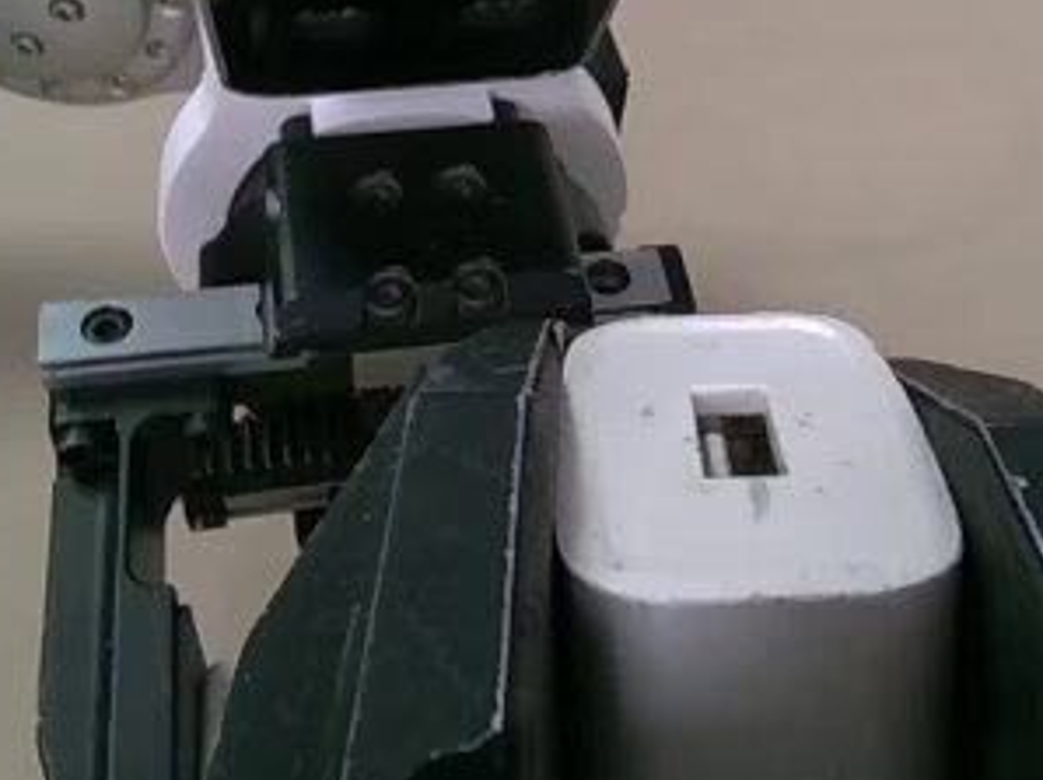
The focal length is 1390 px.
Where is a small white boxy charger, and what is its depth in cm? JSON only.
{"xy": [754, 508], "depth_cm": 7.5}
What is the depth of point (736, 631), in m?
0.070
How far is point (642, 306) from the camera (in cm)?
16.8
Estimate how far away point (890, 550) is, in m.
0.072
